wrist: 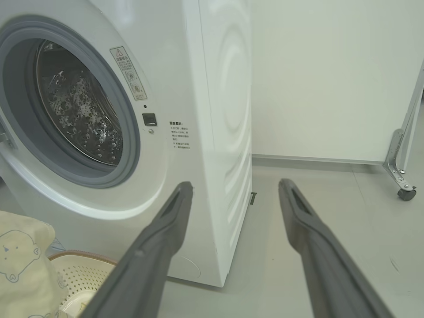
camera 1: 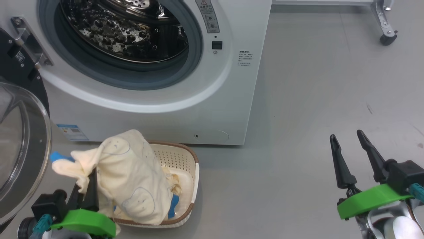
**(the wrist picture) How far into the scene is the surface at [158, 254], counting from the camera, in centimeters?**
Around 7.8 cm.

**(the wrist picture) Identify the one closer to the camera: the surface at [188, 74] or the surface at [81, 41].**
The surface at [188, 74].

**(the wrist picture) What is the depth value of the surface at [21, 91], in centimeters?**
Around 49.5 cm.

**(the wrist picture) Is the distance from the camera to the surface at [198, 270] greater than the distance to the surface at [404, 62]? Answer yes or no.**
No.

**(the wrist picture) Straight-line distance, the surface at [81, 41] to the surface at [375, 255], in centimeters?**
Around 86.4 cm.

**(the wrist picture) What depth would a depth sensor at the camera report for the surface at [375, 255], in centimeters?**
Around 59.9 cm.

